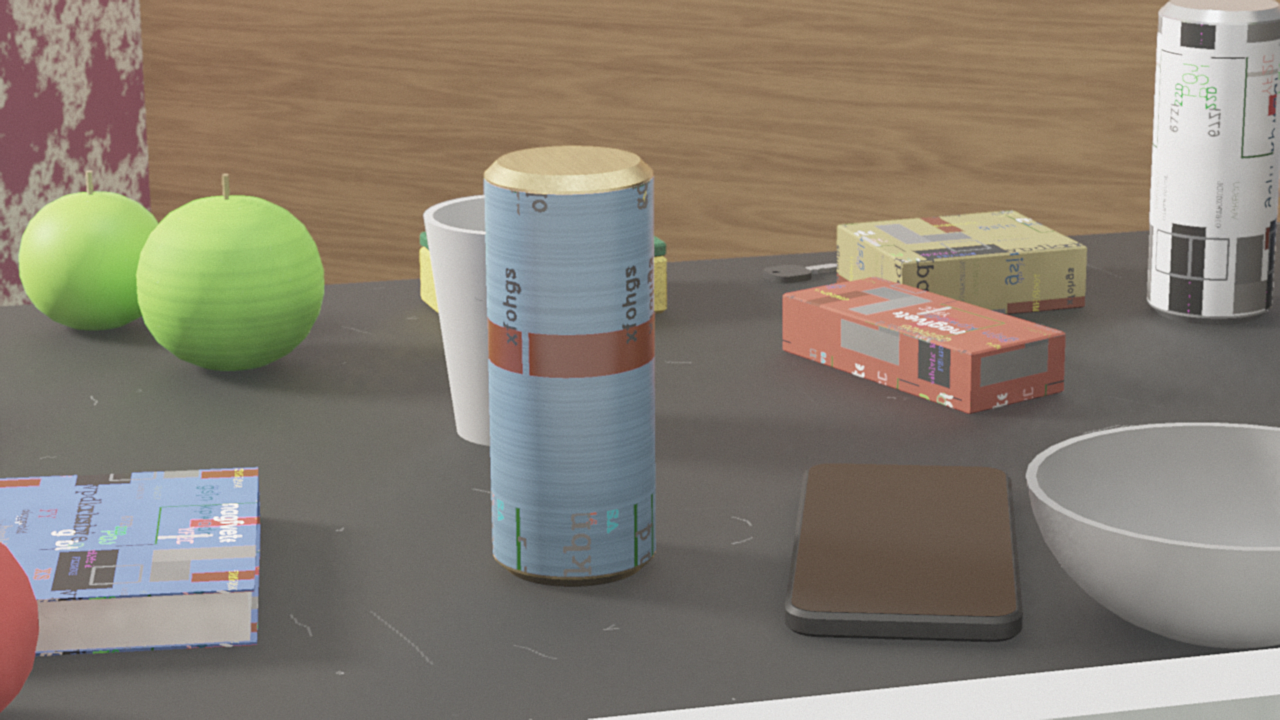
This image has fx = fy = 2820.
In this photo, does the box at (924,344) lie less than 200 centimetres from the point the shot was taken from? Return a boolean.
true
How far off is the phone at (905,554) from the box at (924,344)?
20.2 centimetres
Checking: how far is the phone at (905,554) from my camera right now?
90.2 centimetres
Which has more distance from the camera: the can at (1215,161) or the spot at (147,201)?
the spot at (147,201)
